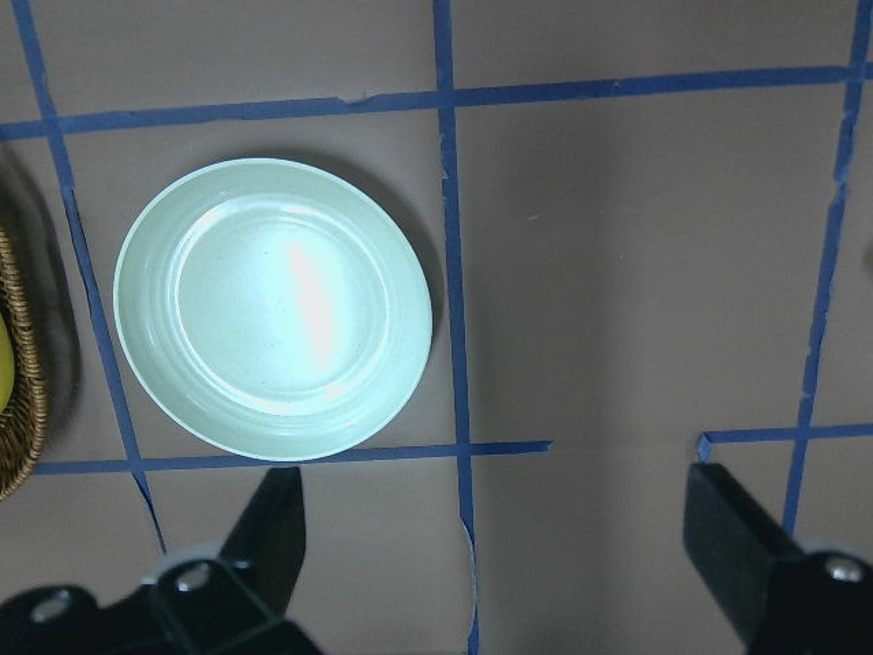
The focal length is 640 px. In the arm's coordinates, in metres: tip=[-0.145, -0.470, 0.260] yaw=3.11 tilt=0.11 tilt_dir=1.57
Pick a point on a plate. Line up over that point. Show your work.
Plate: pixel (270, 300)
Spot straight below the gripper: (472, 257)
Offset right in the image: about -0.130 m
Offset up in the image: about -0.026 m
Image right, in the arm's axes = (cos(yaw), sin(yaw)) = (cos(3.11), sin(3.11)) = (-1.000, 0.032)
Image up, in the arm's axes = (-sin(yaw), cos(yaw)) = (-0.032, -1.000)
Move = offset right * image right + offset up * image up = -0.130 * (-1.000, 0.032) + (-0.026) * (-0.032, -1.000) = (0.131, 0.022) m
Target = tip + move = (-0.145, -0.470) + (0.131, 0.022) = (-0.014, -0.448) m
Distance to move = sqrt(0.131^2 + 0.022^2) = 0.133 m
Lined up already (within 0.02 m)? 0.133 >= 0.02, so no
